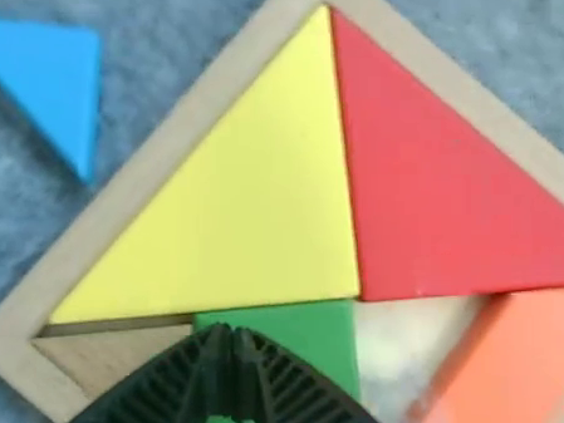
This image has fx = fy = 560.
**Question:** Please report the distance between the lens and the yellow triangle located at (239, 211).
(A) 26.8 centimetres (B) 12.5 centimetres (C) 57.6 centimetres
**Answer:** B

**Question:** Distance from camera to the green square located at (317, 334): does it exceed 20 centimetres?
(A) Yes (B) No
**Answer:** B

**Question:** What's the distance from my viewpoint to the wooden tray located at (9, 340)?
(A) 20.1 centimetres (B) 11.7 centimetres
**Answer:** B

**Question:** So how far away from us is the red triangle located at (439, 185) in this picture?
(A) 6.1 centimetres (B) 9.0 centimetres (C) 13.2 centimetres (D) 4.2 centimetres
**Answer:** C

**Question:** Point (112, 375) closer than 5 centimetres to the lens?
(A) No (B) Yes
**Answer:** A

